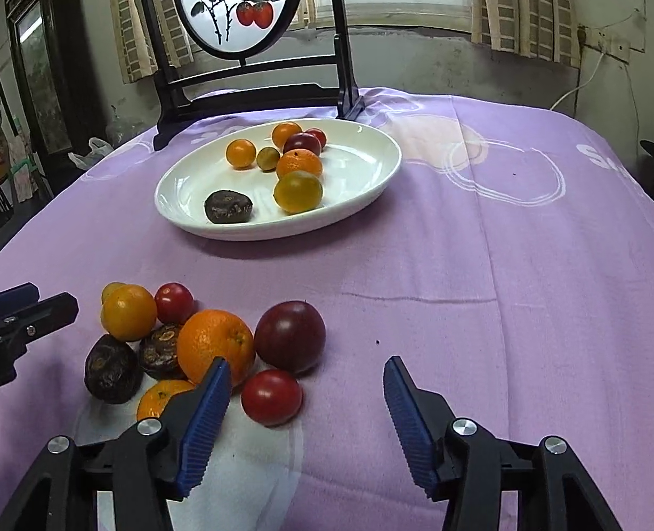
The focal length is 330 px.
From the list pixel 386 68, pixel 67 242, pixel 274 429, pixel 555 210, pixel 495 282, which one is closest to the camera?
pixel 274 429

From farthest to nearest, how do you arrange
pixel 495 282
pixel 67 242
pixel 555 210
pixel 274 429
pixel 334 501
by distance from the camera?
pixel 67 242 > pixel 555 210 > pixel 495 282 > pixel 274 429 > pixel 334 501

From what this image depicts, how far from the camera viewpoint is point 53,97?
39.88 inches

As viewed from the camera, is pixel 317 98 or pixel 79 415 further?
pixel 317 98

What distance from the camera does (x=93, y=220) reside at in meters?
0.346

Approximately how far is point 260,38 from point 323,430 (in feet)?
1.665

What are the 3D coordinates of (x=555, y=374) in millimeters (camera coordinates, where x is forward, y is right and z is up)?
(154, 138, -63)

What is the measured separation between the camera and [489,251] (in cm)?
23.8

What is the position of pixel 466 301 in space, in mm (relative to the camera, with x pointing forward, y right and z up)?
(207, 94, -24)

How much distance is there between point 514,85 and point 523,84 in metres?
0.031

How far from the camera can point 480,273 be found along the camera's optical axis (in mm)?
223

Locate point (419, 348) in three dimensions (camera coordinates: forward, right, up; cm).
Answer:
(18.6, 5.5, -4.8)

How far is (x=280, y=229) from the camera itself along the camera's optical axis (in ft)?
0.782

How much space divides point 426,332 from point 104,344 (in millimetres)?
210

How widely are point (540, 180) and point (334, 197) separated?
0.761ft

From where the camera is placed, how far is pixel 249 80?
42.55 inches

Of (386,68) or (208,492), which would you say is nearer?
(208,492)

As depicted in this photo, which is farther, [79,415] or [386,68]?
[386,68]

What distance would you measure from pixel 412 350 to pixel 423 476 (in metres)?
0.118

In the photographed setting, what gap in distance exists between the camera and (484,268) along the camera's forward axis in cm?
22.6

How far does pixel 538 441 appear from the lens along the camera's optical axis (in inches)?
5.04

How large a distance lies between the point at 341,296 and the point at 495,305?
0.106 meters

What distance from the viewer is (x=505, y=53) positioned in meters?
0.764
